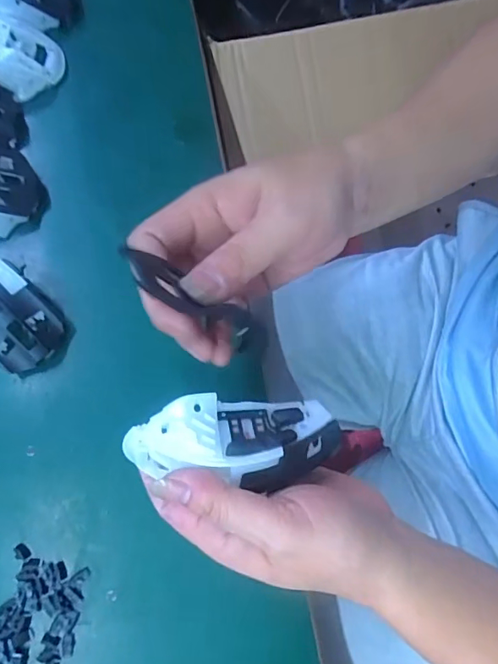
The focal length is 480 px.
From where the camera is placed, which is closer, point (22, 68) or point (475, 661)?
point (475, 661)

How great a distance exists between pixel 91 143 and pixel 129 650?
1.262 feet

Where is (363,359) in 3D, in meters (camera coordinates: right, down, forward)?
(0.104, 0.025, 0.445)

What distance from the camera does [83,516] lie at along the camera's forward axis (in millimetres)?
334

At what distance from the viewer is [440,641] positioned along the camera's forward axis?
0.823 feet

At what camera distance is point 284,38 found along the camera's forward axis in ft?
1.551

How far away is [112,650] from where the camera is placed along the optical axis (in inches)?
12.40

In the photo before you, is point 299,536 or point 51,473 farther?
point 51,473

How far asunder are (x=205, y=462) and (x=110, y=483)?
0.465 feet

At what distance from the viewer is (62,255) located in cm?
38.7

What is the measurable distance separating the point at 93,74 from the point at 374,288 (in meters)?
0.312

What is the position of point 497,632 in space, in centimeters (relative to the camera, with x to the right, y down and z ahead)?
(12.7, 15.5, 25.3)

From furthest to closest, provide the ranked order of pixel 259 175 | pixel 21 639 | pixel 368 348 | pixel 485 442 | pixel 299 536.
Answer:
1. pixel 368 348
2. pixel 485 442
3. pixel 21 639
4. pixel 259 175
5. pixel 299 536

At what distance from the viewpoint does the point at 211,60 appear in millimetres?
476

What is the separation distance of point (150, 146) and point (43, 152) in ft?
0.299

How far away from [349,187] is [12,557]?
0.322 metres

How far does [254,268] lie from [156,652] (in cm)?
26.6

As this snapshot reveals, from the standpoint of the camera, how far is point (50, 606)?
1.034ft

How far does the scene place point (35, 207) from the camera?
390mm

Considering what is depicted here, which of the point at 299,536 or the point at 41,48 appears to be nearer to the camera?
the point at 299,536

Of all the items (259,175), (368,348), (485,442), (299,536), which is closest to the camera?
(299,536)

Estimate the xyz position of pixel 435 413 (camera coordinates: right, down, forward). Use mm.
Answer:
(166, 73, 439)

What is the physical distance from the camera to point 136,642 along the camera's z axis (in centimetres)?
31.7
